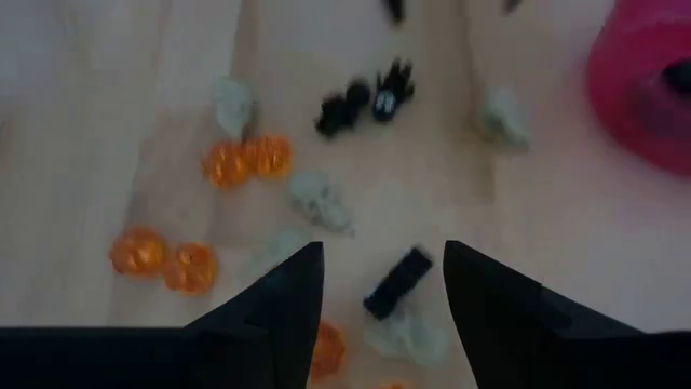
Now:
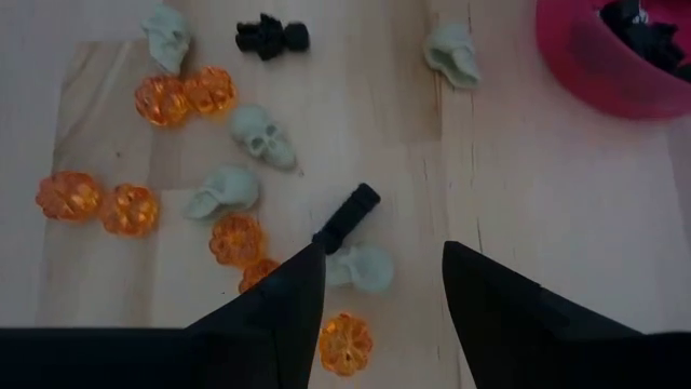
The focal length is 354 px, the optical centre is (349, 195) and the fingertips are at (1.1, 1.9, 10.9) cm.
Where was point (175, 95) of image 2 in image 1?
[237, 160]
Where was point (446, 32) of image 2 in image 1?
[496, 100]
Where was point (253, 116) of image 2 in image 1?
[309, 181]
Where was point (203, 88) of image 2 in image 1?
[262, 153]
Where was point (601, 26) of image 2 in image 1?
[662, 86]
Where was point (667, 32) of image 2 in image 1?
out of view
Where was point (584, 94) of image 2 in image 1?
[644, 152]
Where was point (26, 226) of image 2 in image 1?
[95, 276]
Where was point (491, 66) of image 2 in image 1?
[542, 130]
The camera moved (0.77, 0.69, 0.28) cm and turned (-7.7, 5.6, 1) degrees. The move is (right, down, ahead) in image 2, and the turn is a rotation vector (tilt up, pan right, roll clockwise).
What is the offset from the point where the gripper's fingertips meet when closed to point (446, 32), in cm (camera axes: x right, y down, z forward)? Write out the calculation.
In image 1: (496, 100)
Lens distortion: small
Without the rotation = (496, 100) rotated by (7.7, -5.6, -1) degrees = (461, 49)
Parallax in y = 49 - 32 = 17 px
Pixels from centre = 49 - 195 = -146 px
Depth = (focal length * move down - pixels from centre * move ahead) / parallax = (354 * 0.69 - (-146) * 0.28) / 17 = (244.26 - (-40.88)) / 17 = 285.14 / 17 = 16.8 cm
Right of the camera = (x - centre x) * depth / focal length = (446 - 349) * 16.8 / 354 = 4.6 cm
Down from the camera = (y - centre y) * depth / focal length = (32 - 195) * 16.8 / 354 = -7.7 cm
From the fingertips = (right, down, depth) - fingertips = (4.6, -7.7, 16.8) - (1.1, 1.9, 10.9) = (3.5, -9.6, 5.9) cm
Would the fingertips close on that exact spot? no
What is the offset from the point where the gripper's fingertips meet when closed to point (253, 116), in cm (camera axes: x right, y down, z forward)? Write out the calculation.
In image 1: (309, 181)
Lens distortion: small
Without the rotation = (309, 181) rotated by (7.7, -5.6, -1) degrees = (272, 133)
Parallax in x = 272 - 253 = 19 px
Pixels from centre = 272 - 349 = -77 px
Depth = (focal length * move right - pixels from centre * move ahead) / parallax = (354 * 0.77 - (-77) * 0.28) / 19 = (272.58 - (-21.56)) / 19 = 294.14 / 19 = 15.5 cm
Right of the camera = (x - centre x) * depth / focal length = (253 - 349) * 15.5 / 354 = -4.2 cm
Down from the camera = (y - centre y) * depth / focal length = (116 - 195) * 15.5 / 354 = -3.5 cm
From the fingertips = (right, down, depth) - fingertips = (-4.2, -3.5, 15.5) - (1.1, 1.9, 10.9) = (-5.3, -5.4, 4.6) cm
Would the fingertips close on that exact spot? no
